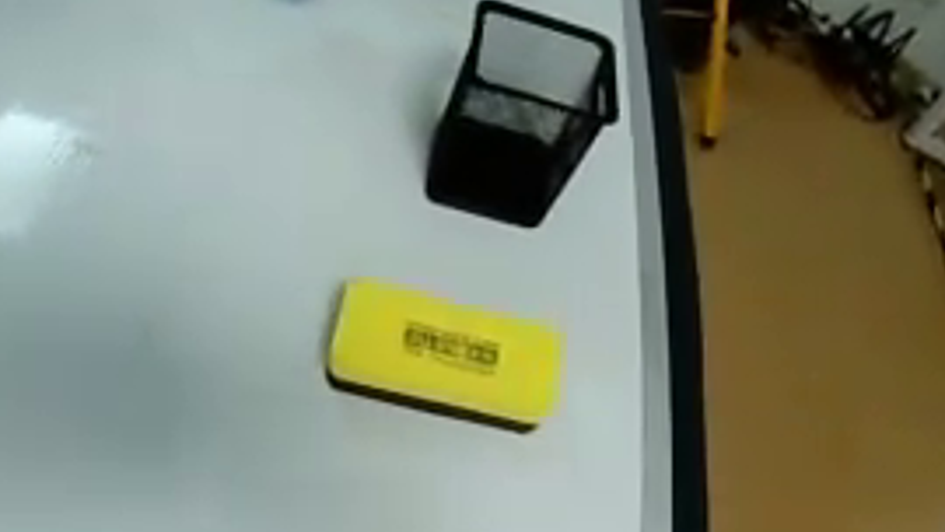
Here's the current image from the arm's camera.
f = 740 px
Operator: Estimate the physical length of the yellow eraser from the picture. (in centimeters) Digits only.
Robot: 10.8
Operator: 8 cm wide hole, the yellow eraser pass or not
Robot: Yes
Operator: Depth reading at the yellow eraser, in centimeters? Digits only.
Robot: 34.2
